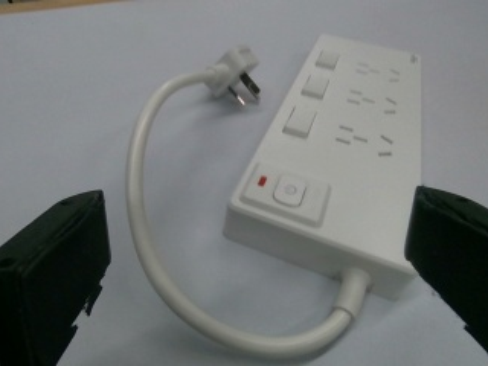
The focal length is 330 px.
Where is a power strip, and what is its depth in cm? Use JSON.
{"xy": [321, 206], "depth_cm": 14.8}
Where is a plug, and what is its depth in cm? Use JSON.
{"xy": [237, 63], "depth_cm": 22.0}
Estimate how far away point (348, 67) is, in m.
0.245
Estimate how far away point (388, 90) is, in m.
0.227
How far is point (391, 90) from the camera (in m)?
0.227
